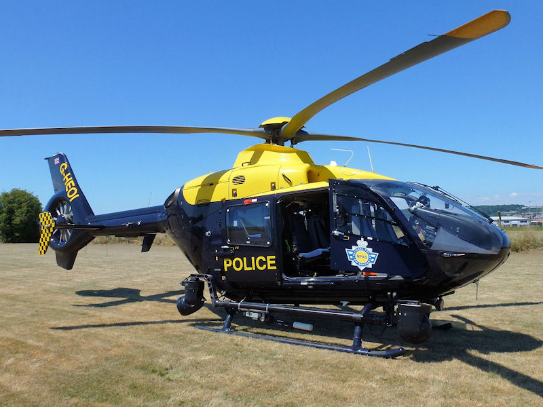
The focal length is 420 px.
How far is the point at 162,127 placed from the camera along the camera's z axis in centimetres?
666

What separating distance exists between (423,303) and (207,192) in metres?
4.25

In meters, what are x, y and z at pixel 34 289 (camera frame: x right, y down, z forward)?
(-6.49, 2.37, 11.22)

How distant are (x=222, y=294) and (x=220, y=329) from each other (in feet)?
2.77

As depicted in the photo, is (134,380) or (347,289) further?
(347,289)

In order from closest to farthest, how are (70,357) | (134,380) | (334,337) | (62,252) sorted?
(134,380)
(70,357)
(334,337)
(62,252)

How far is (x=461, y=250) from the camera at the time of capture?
5.37m

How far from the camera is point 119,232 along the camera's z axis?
9544 mm

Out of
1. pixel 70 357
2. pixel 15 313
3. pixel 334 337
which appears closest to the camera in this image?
pixel 70 357

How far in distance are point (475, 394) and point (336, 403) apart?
4.93ft

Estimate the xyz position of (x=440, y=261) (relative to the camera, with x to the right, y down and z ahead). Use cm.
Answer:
(220, 76, 545)

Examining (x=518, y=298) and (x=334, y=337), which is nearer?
(x=334, y=337)

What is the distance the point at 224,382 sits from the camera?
474 cm

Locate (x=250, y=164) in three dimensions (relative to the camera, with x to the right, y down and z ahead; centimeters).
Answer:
(-38, -72, 765)

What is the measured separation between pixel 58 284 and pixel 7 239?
3496 cm

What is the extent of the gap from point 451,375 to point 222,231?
4.20 m

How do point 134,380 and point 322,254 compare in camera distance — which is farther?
point 322,254

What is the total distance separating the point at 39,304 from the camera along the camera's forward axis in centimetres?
924

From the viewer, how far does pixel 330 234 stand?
6149 millimetres

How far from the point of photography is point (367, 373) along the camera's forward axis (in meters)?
5.01

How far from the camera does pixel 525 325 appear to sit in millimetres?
7315

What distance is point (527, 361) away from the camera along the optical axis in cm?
543

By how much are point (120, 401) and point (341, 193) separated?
155 inches
